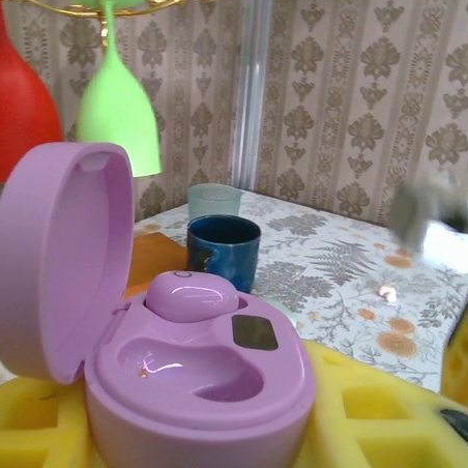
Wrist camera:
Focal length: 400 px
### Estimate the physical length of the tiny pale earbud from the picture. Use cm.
2.1

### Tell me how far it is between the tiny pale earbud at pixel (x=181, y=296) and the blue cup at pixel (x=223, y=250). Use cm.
36.4

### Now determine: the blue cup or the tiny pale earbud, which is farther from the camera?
blue cup

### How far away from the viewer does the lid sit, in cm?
7.4

